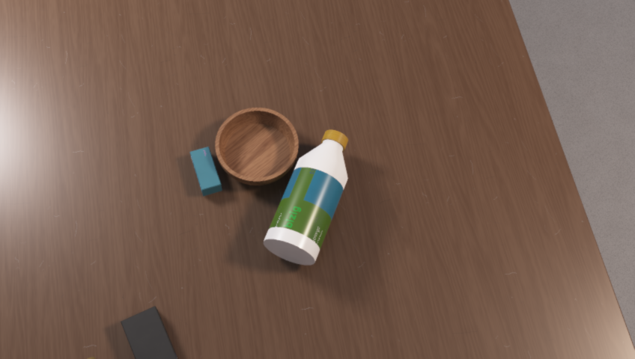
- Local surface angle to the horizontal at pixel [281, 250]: 90 degrees
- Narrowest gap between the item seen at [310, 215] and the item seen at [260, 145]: 0.2in
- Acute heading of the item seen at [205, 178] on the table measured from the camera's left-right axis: 71 degrees
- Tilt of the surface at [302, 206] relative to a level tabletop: 3 degrees
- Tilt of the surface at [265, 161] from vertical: 90 degrees
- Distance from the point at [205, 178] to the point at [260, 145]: 3.2in
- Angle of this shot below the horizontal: 65 degrees
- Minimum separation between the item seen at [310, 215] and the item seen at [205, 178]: 3.0in
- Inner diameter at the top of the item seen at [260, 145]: 3.6in
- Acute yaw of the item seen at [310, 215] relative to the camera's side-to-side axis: 70 degrees
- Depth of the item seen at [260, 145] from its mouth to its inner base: 0.9in
